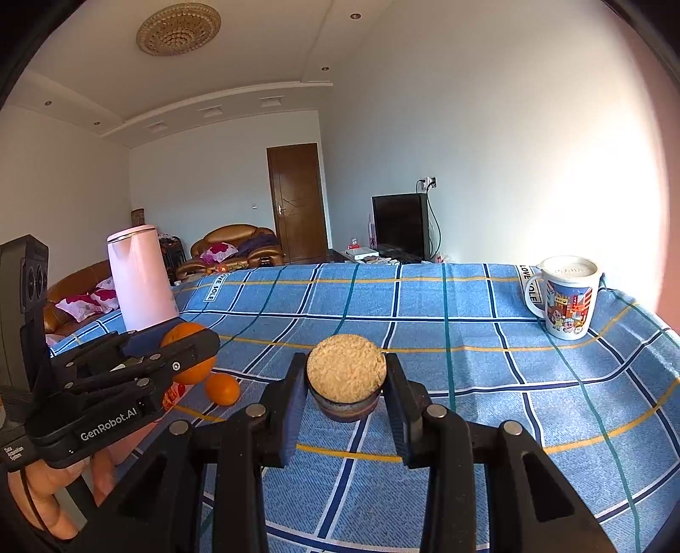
### Compute the depth of the spot at (417, 160) in camera coordinates. No need to be exact.
approximately 6 ft

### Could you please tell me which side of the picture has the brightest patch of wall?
The wall is brightest on the right side of the picture.

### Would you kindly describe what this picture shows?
A black gripper holds a small round container with a tan, speckled top over a table with a blue checked cloth, with orange fruit, a pink jug and a decorated mug nearby, and a living room behind.

### Along the camera's depth axis, how much farther is the spot at (292, 243) than the spot at (444, 145)? No need to be exact.
approximately 10 ft

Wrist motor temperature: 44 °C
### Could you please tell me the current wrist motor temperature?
44 °C

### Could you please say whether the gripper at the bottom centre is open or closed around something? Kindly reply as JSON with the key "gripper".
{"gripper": "closed around an object"}

